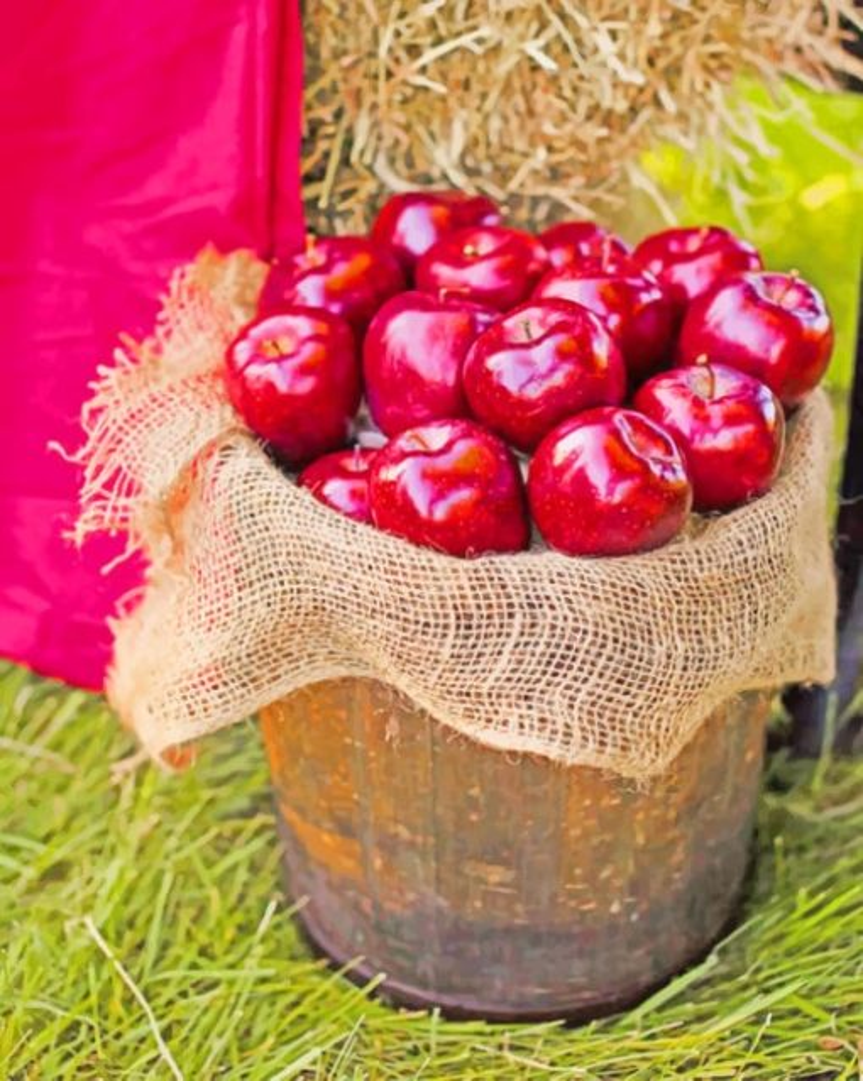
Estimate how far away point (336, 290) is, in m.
1.728
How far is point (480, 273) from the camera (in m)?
1.704
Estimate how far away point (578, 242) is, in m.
1.750
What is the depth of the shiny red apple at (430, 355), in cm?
165.3
